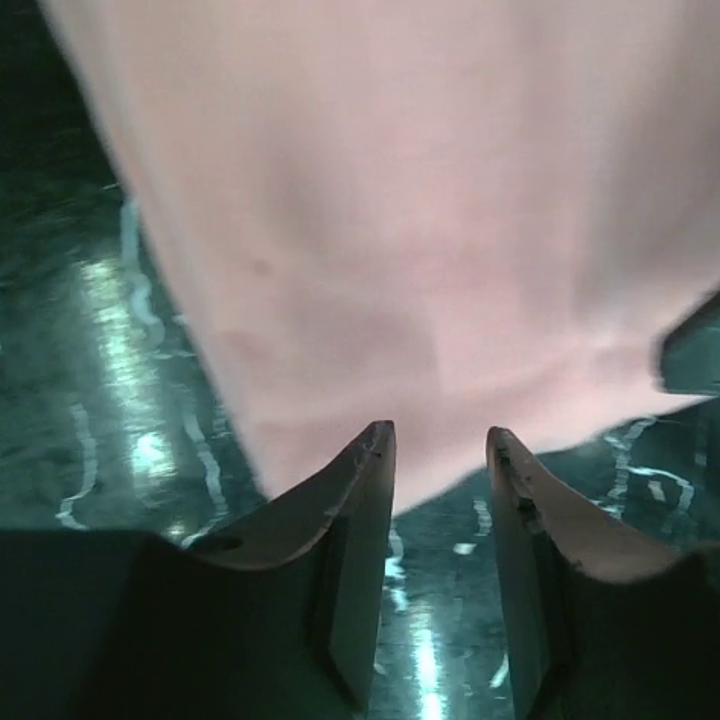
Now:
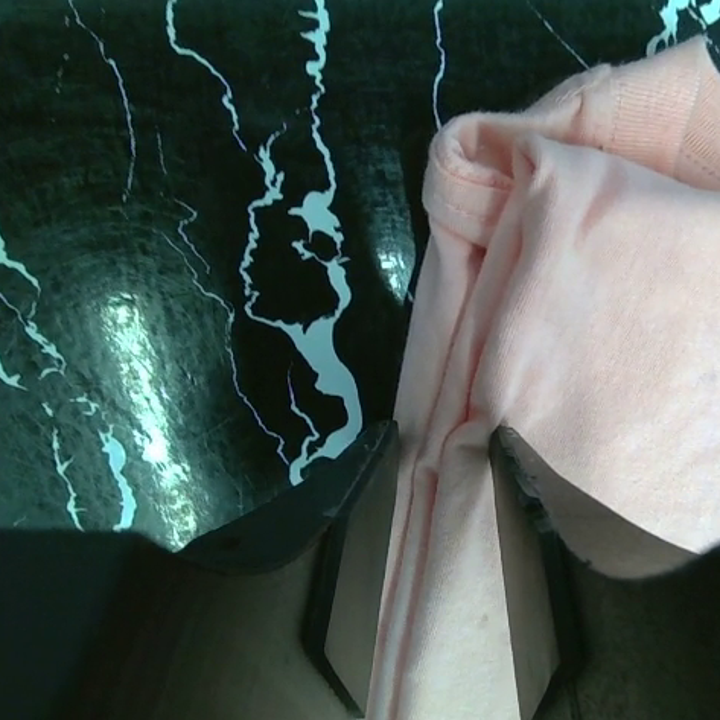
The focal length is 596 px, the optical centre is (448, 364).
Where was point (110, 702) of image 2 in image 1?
on the gripper
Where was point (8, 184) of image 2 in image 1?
out of view
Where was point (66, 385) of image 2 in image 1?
out of view
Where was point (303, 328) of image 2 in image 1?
out of view
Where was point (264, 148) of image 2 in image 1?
out of view
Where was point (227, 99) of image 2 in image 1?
out of view
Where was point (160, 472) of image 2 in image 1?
out of view
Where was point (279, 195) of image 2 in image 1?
out of view
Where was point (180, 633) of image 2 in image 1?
on the gripper
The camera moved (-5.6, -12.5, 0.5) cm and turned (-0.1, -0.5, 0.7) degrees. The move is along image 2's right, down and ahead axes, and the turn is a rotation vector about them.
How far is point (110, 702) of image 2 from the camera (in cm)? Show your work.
Same point in image 1: it moves with the camera, so can't triangulate
Depth by eye ≈ 3.3 cm
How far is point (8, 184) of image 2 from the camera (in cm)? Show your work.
Same point in image 1: out of view, so can't triangulate
Depth by eye ≈ 11.3 cm
